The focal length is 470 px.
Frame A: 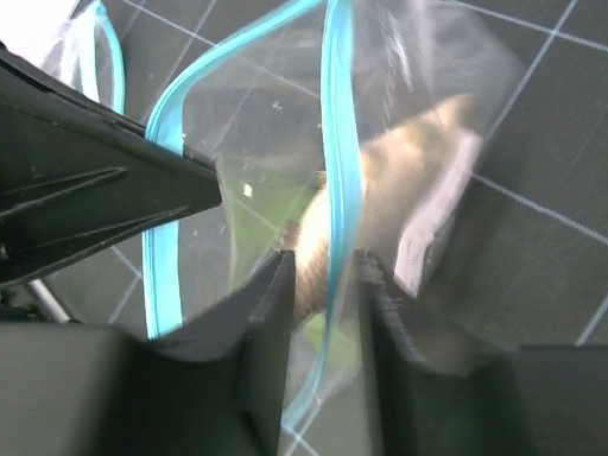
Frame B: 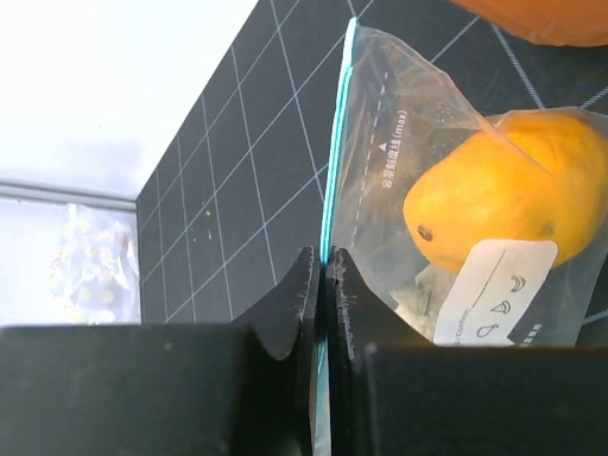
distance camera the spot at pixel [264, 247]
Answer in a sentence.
The depth of the spot at pixel [264, 247] is 52.7cm.
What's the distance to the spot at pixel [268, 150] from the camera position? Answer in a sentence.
The spot at pixel [268, 150] sits 54.3cm from the camera.
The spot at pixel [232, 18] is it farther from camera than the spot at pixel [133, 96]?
no
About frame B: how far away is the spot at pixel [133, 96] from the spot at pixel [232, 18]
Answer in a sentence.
In the real scene, the spot at pixel [232, 18] and the spot at pixel [133, 96] are separated by 21.5cm, point to point.
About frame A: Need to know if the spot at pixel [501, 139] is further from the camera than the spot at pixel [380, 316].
yes
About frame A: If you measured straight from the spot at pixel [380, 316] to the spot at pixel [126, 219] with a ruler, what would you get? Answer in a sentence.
The 3D distance between the spot at pixel [380, 316] and the spot at pixel [126, 219] comes to 11.1cm.
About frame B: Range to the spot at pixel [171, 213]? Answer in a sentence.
The camera sees the spot at pixel [171, 213] at a depth of 78.3cm.
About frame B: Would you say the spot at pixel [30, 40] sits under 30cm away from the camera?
no
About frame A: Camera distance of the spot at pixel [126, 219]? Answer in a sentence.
Along the camera's viewing axis, the spot at pixel [126, 219] is 16.8cm out.
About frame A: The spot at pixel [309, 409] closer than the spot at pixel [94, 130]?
no
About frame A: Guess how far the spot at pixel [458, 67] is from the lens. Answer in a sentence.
Measured from the camera, the spot at pixel [458, 67] is 31.5cm away.
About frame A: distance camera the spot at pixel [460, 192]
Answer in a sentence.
From where the picture was taken, the spot at pixel [460, 192] is about 30.1cm away.
